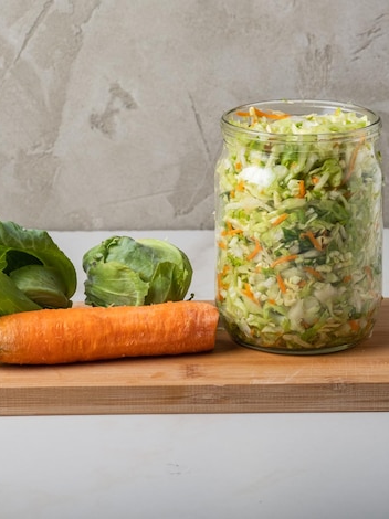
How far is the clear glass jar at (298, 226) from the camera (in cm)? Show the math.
Endpoints: (298, 100), (298, 354)
True size ≈ 14.1 cm
Size in the image = 354 - 100 = 254 px
Focal length ≈ 1590 px
Depth = focal length × true size / size in the image = 1590 × 14.1 / 254 = 88.3 cm
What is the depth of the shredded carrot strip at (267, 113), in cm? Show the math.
Endpoints: (249, 109), (288, 116)
True size ≈ 2.3 cm
Size in the image = √((288 - 249)² + (116 - 109)²) = 40 px
Depth = focal length × true size / size in the image = 1590 × 2.3 / 40 = 91.4 cm
